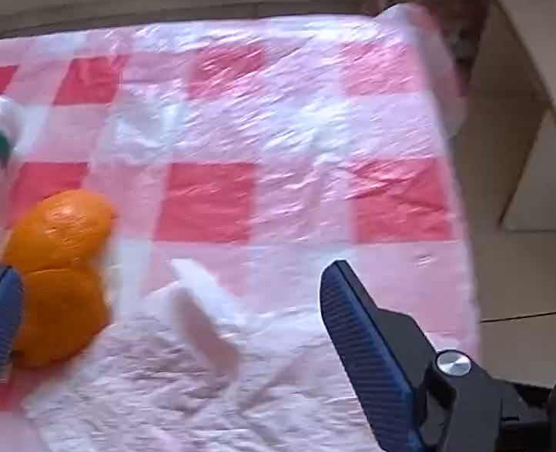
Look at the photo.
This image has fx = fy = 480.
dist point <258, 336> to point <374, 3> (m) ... 0.855
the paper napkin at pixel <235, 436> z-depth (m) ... 0.198
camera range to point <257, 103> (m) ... 0.313
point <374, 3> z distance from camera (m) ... 0.886
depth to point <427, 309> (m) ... 0.226
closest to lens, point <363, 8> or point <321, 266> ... point <321, 266>
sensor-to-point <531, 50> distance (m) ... 0.595
